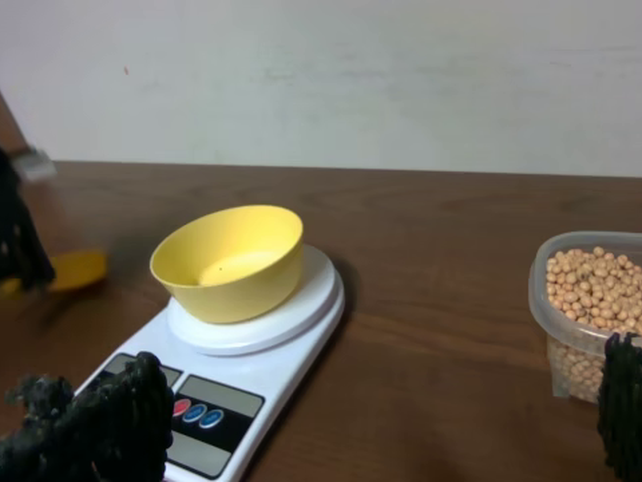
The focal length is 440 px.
The approach-axis offset between the TCP and the scale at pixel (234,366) is 170 mm.
The gap between the jaw tips and the blue button at pixel (195,413) is about 231 mm.
The remaining forward travel before the fingers are even with the bowl at pixel (225,263) is 264 mm.
Taken left-right from the claw, the scale is located 101 mm to the left.
The bowl at pixel (225,263) lies to the gripper's left.
